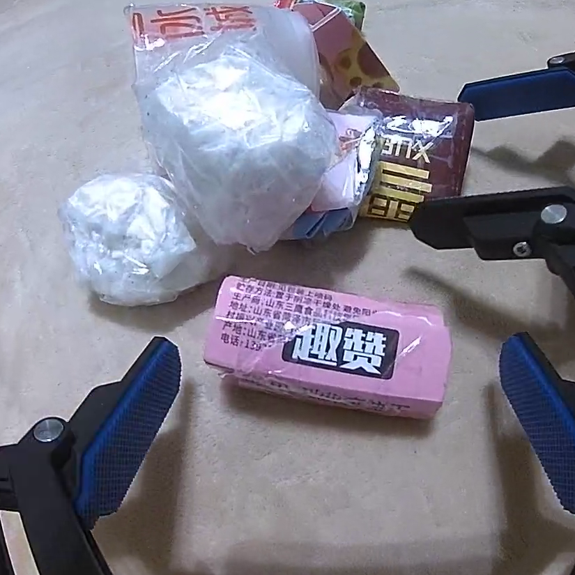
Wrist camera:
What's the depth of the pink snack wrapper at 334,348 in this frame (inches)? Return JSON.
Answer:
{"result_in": 4.1}
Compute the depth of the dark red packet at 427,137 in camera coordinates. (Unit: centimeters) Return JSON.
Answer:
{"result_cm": 16.6}
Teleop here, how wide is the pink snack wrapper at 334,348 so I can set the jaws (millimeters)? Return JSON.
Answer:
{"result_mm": 30}
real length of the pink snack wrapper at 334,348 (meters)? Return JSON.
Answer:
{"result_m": 0.063}
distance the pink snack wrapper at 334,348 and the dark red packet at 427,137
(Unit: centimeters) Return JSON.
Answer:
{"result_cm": 9.7}
